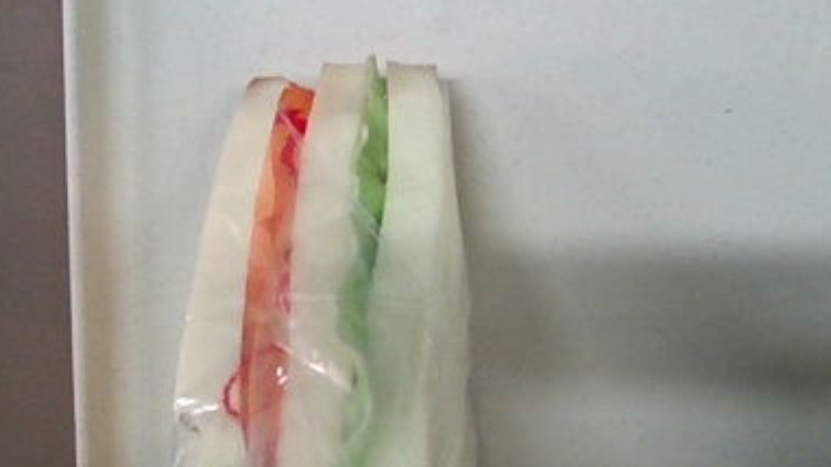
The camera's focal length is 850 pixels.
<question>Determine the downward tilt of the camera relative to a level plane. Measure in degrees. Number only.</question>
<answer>77</answer>
